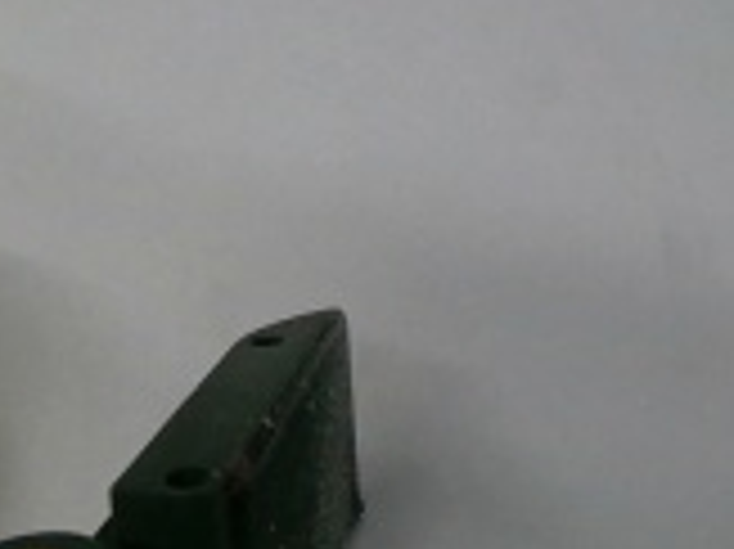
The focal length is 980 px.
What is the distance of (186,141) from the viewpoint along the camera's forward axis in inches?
5.49

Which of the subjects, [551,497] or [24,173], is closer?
[551,497]

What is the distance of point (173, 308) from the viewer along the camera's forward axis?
12.5cm

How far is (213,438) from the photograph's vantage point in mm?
72

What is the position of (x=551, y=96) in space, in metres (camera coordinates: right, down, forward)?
(0.026, -0.024, 0.135)

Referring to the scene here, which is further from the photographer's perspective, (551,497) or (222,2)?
(222,2)

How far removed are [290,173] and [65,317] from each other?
33 millimetres

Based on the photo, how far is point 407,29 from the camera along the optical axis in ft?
0.476

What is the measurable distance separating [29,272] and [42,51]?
0.125ft

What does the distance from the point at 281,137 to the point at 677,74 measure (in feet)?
0.181

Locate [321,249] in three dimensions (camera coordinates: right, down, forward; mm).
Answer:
(-5, -3, 126)

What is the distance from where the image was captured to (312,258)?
0.126 metres

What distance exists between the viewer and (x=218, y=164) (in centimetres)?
13.6

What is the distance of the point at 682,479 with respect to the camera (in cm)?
10.3

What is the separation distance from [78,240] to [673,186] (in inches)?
3.00

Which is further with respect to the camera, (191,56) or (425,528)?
(191,56)

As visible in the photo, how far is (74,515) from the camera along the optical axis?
0.368 ft

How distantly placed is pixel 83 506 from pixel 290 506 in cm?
4.6

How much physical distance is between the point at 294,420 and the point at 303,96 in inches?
2.87

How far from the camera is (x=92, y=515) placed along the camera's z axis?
0.112 metres

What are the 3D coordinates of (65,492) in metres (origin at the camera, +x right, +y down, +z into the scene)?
(-0.032, 0.024, 0.114)
